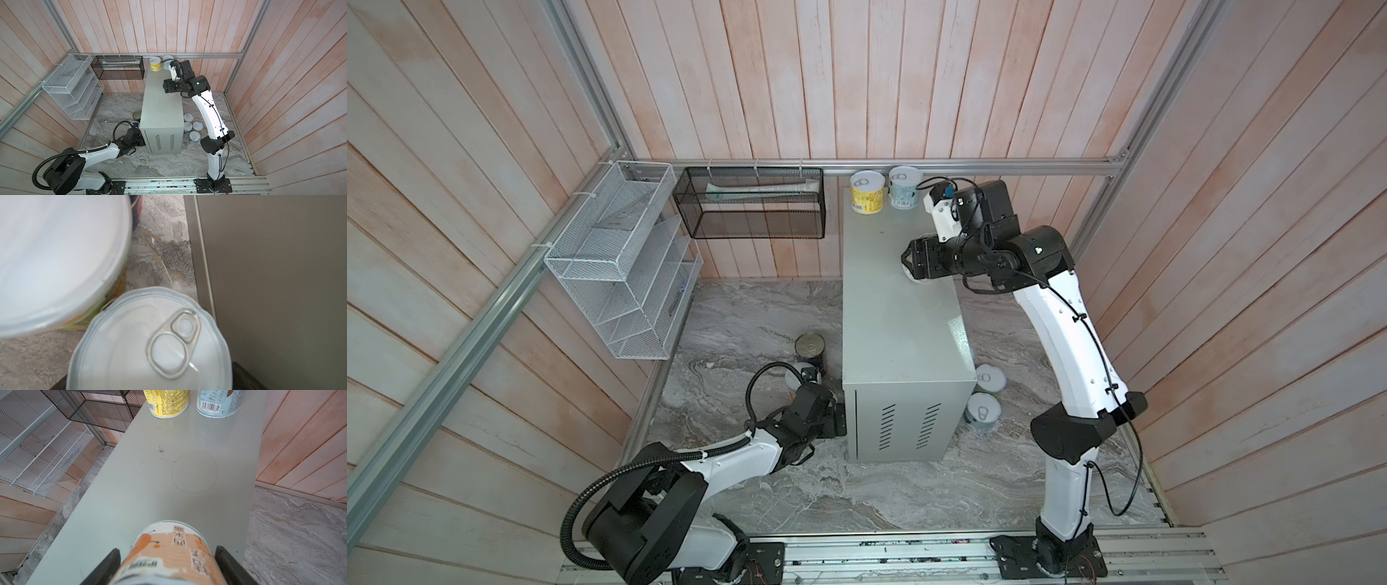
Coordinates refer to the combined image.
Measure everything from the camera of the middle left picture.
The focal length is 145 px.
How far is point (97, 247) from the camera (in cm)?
4.8
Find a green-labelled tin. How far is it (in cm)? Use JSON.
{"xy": [31, 245], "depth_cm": 4.5}
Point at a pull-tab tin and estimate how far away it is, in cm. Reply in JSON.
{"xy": [150, 352], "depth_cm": 6.5}
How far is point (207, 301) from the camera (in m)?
0.133
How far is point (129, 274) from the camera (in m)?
0.136
